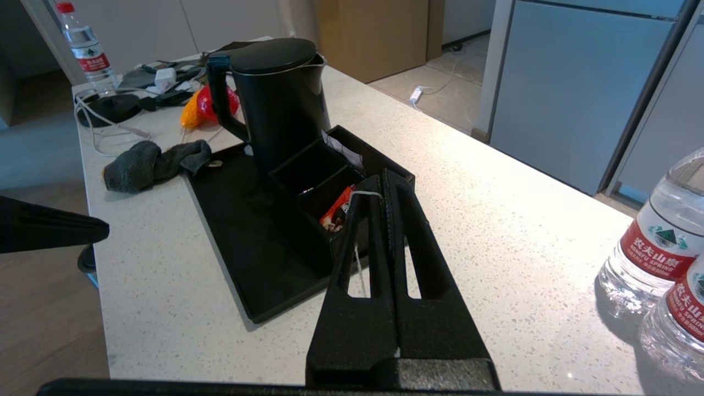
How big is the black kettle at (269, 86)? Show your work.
Real size ≈ 16.2 cm
Endpoints: (241, 48), (310, 143)
Apparent size = √((310 − 241)² + (143 − 48)²) = 117 px
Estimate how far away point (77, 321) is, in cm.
139.8
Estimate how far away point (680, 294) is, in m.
0.269
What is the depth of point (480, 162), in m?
0.551
